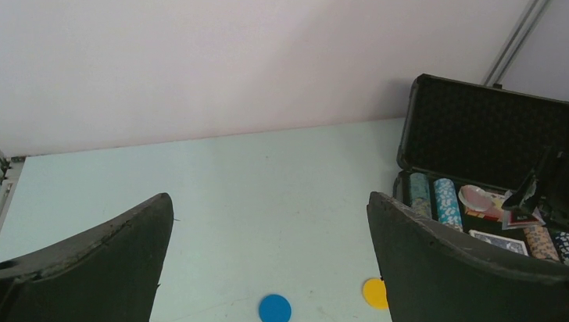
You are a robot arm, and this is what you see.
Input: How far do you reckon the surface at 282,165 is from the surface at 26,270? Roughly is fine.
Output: About 0.68 meters.
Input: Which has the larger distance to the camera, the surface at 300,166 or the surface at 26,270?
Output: The surface at 300,166.
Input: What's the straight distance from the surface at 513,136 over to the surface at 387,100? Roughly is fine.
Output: About 0.29 meters.
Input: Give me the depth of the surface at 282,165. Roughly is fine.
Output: About 0.74 meters.
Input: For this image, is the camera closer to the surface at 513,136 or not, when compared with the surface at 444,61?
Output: Yes.
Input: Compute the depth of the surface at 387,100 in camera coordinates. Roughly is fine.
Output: About 0.87 meters.
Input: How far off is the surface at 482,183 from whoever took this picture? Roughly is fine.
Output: About 0.69 meters.
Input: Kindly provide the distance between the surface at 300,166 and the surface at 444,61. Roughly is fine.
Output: About 0.44 meters.
